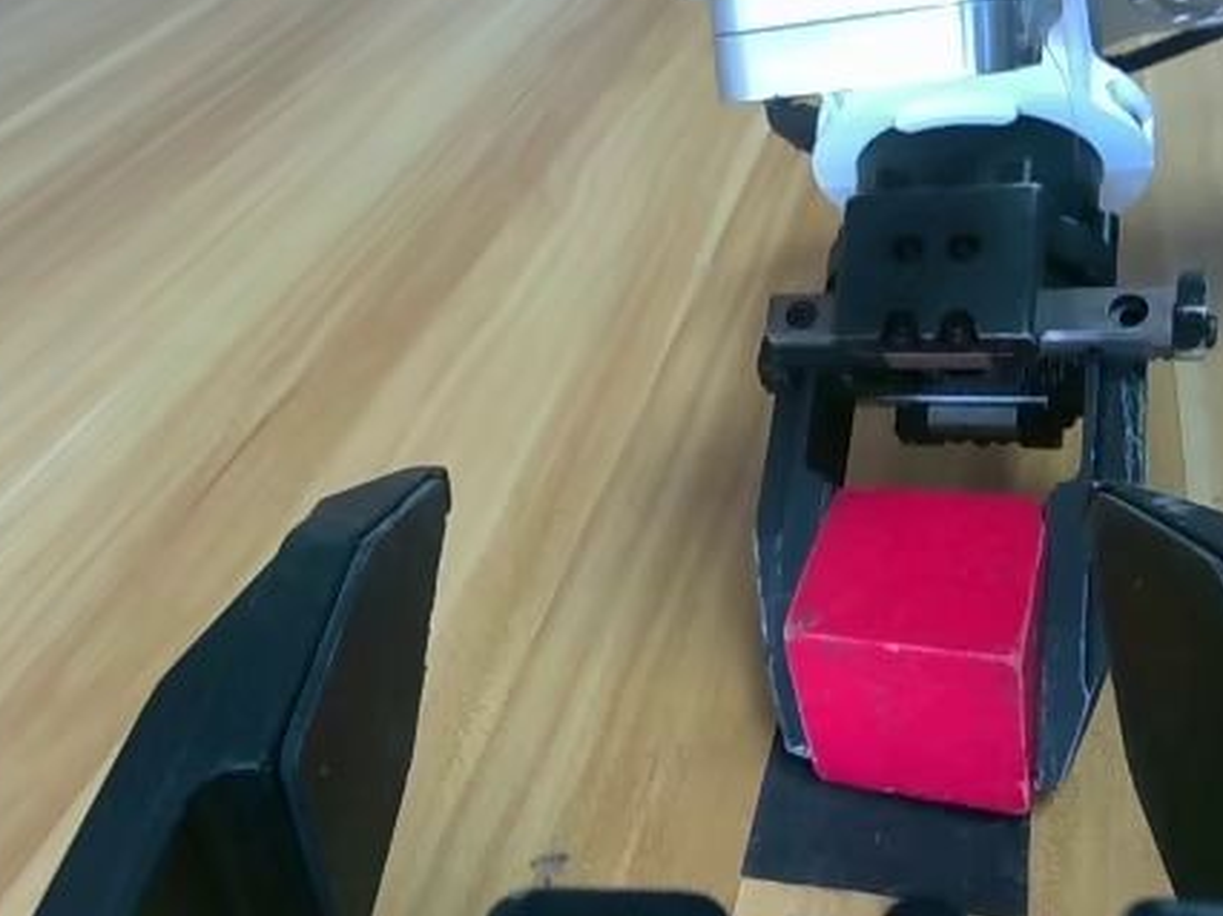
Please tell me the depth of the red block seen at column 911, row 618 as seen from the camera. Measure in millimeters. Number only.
197

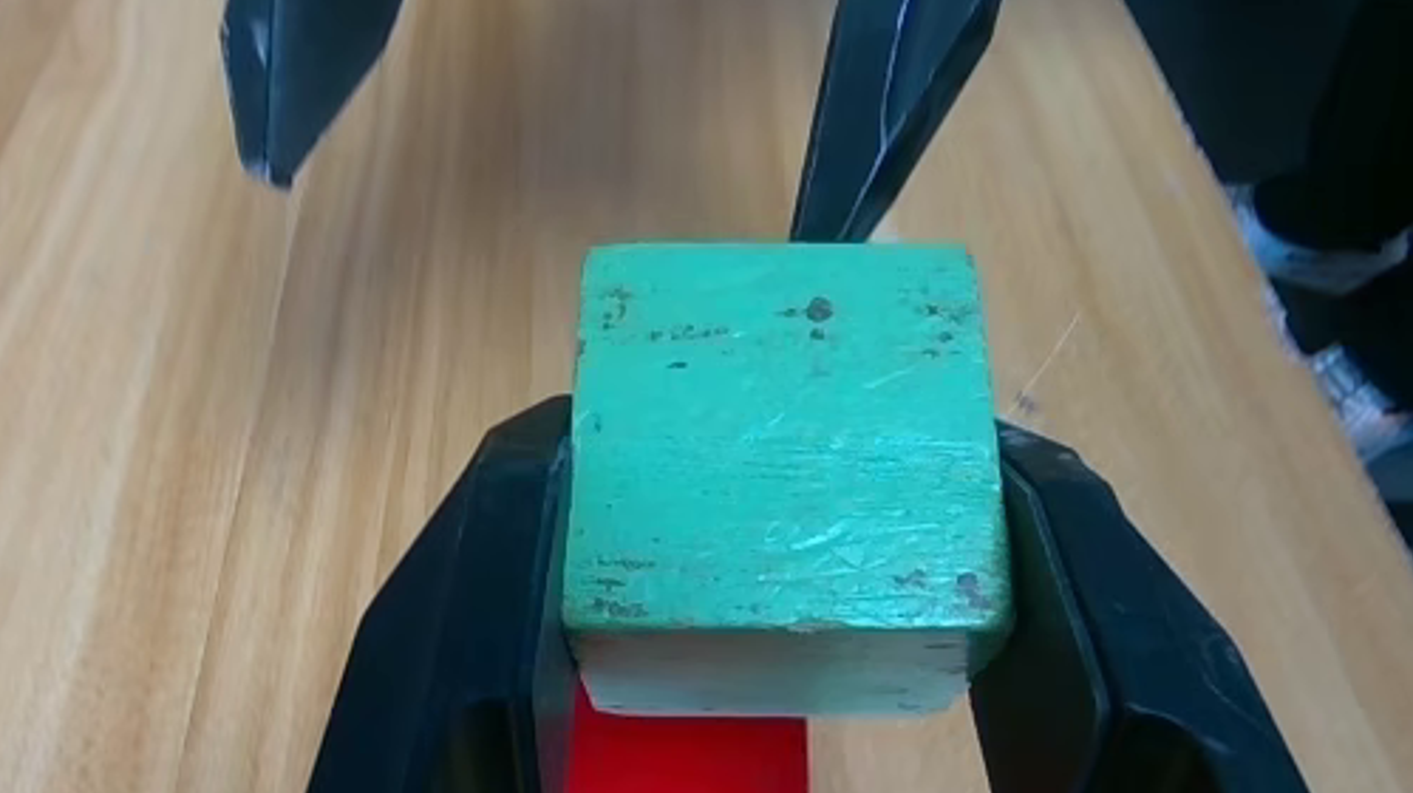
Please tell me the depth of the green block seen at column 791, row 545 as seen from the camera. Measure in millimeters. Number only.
105

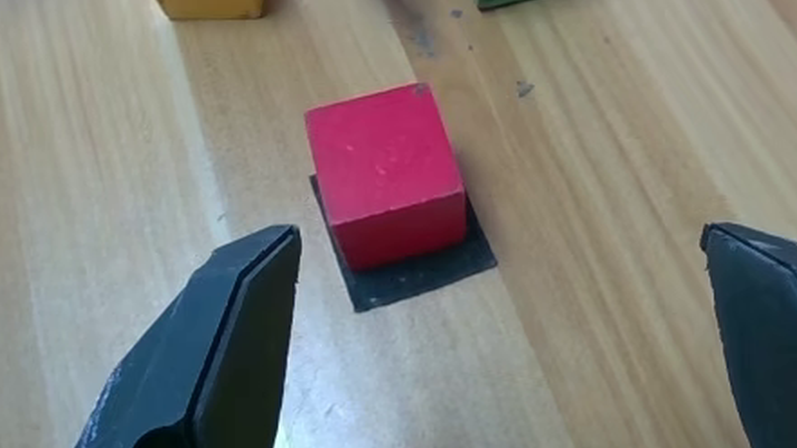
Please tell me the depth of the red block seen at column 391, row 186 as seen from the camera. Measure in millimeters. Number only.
215

